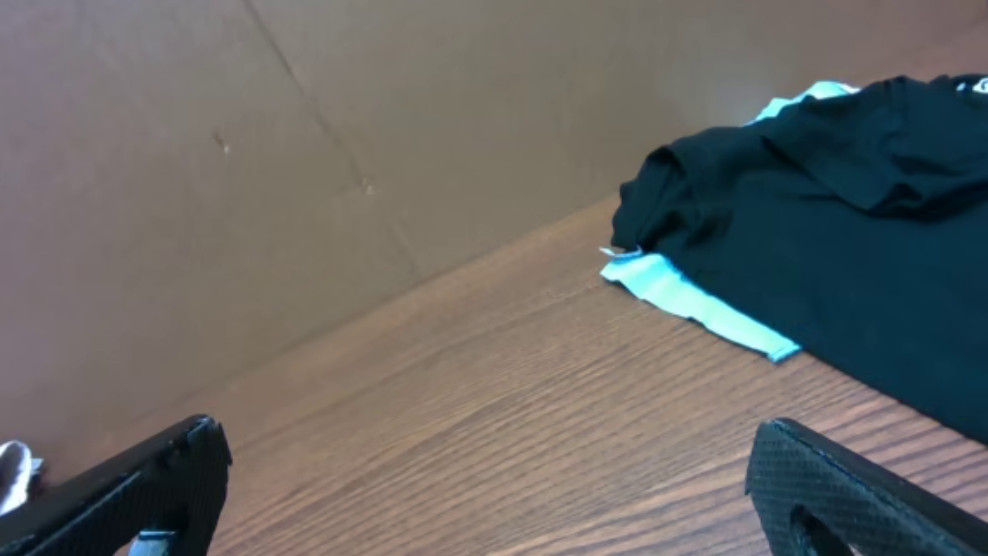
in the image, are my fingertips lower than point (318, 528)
No.
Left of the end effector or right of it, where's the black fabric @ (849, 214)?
Right, I think.
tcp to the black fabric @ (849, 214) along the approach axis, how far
26.9cm in the pointing direction.
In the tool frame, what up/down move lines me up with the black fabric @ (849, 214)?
It's 6.4cm down in the gripper's frame.
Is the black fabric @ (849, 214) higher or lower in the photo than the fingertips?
The black fabric @ (849, 214) is higher in the photo.
